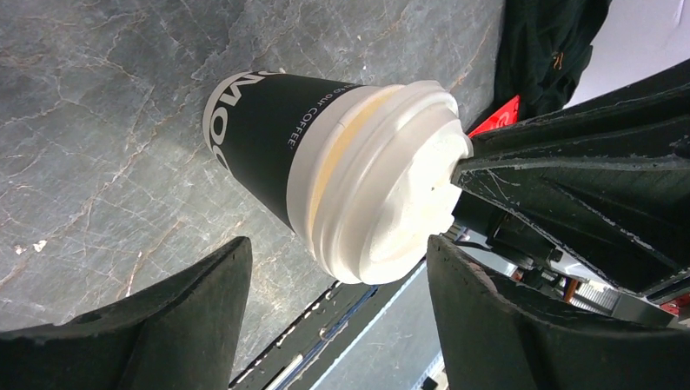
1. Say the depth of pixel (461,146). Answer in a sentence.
The estimated depth of pixel (461,146) from the camera is 0.155 m.
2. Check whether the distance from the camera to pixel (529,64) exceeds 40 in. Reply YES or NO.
NO
